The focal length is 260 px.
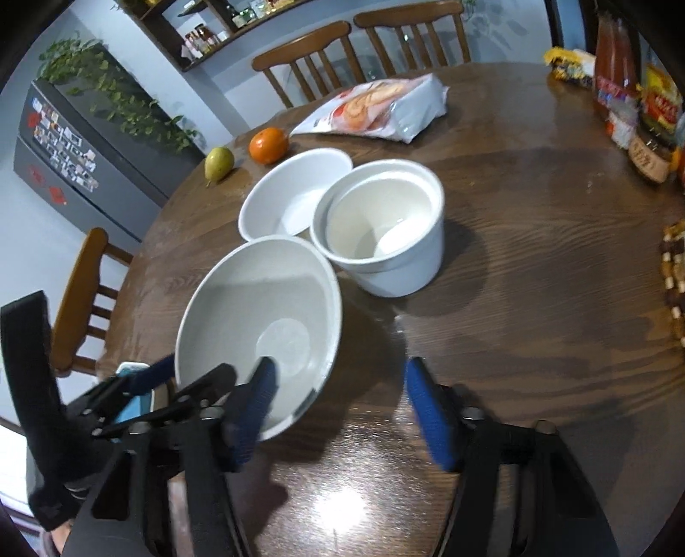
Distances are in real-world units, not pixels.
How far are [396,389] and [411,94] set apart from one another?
0.278m

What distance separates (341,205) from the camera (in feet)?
0.587

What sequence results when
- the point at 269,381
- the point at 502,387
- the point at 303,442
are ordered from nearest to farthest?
the point at 269,381, the point at 502,387, the point at 303,442

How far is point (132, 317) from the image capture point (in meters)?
0.365

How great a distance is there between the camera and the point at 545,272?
146 millimetres

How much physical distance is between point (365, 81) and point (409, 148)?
35.20 inches

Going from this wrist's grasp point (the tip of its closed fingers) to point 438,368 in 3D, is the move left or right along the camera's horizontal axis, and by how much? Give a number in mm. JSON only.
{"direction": "right", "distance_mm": 60}

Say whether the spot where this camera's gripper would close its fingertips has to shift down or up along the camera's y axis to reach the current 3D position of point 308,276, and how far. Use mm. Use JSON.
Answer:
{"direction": "up", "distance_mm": 48}

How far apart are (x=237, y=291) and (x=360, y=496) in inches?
7.02

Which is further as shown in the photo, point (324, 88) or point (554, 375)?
point (324, 88)

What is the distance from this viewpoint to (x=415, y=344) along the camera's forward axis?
0.547 ft

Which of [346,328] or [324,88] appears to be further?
[324,88]

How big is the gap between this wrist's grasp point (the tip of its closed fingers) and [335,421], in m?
0.061

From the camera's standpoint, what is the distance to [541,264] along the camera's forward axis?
0.149 metres

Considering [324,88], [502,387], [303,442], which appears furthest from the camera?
[324,88]

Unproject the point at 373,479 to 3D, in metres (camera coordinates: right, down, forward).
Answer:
(0.021, 0.117, 0.136)

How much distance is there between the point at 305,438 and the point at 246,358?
8.1 cm

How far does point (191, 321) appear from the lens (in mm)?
189

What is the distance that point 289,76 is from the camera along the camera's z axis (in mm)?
904

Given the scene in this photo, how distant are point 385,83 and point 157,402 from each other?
1.598ft

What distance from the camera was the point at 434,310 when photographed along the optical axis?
0.171 meters

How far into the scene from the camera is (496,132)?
219 millimetres

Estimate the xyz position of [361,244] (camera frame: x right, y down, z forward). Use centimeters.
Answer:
(1.6, -3.7, 19.7)

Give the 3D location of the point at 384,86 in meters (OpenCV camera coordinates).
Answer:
(0.054, -0.253, 0.247)

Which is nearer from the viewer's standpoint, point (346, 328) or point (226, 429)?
point (226, 429)

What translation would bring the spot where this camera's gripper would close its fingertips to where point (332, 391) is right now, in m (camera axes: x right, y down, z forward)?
(-0.007, 0.032, 0.046)

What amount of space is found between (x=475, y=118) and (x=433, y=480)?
0.367 meters
